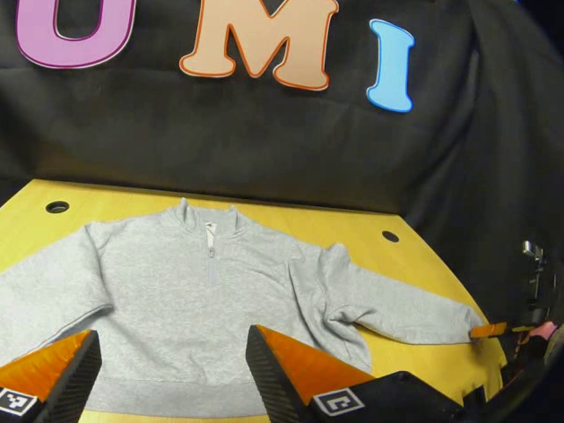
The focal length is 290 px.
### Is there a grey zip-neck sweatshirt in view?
Yes

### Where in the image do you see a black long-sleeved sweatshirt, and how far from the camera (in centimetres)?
I don't see a black long-sleeved sweatshirt.

